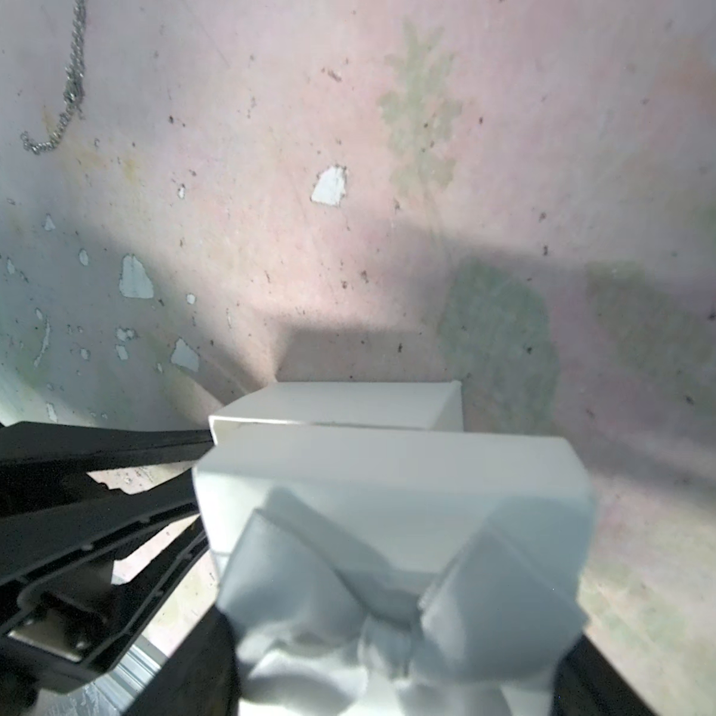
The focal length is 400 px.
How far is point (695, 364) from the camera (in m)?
0.094
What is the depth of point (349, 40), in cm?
10.4
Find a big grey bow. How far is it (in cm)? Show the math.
Position in the image: (493, 632)
Endpoints: (220, 609), (581, 629)
Apparent size = √((581 - 220)² + (629 - 609)²) = 362 px
Actual size ≈ 6.1 cm
Depth = focal length × actual size / apparent size = 400 × 6.1 / 362 = 6.7 cm
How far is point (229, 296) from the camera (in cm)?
14.9
